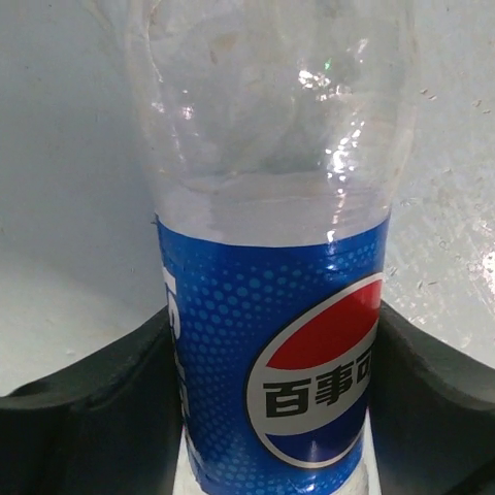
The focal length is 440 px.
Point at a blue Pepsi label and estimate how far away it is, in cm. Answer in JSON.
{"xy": [274, 306], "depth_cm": 9.2}
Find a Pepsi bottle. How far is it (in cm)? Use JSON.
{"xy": [274, 90], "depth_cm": 11.3}
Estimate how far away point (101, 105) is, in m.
0.119
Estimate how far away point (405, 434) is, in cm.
8.9
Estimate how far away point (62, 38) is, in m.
0.111
